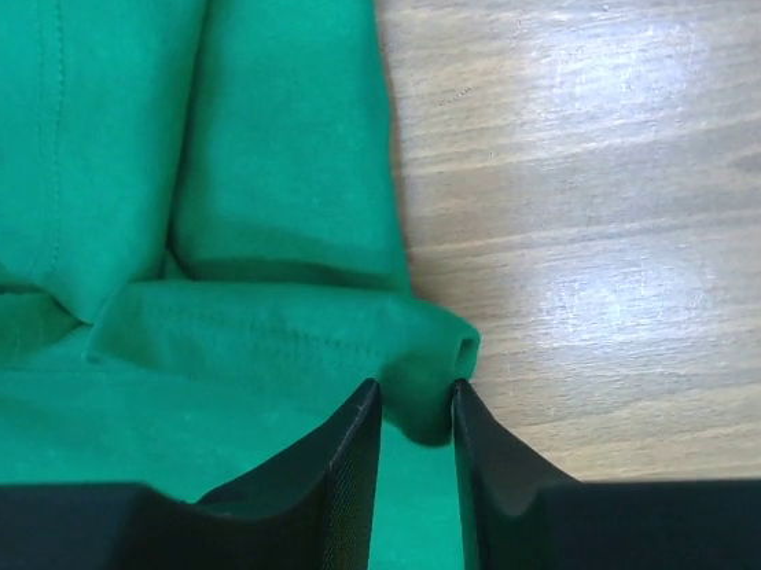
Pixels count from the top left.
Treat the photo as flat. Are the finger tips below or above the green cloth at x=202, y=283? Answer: Below.
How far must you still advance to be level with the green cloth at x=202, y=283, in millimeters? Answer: 34 mm.
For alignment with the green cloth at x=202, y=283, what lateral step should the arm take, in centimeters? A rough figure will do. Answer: Left by 7 cm.
